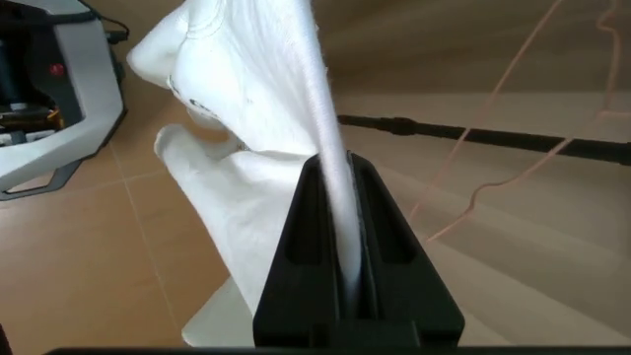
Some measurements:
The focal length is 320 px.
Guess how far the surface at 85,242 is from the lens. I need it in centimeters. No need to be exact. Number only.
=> 105
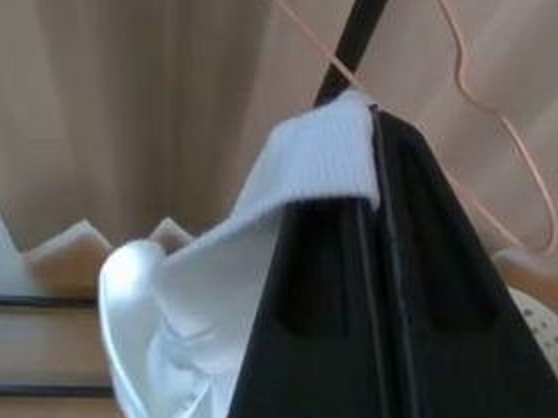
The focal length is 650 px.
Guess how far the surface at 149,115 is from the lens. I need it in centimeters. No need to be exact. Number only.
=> 92
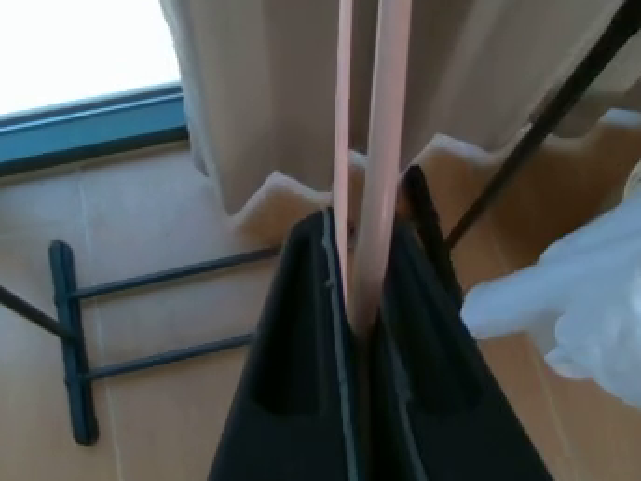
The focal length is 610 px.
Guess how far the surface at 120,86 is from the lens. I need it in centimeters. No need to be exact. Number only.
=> 127
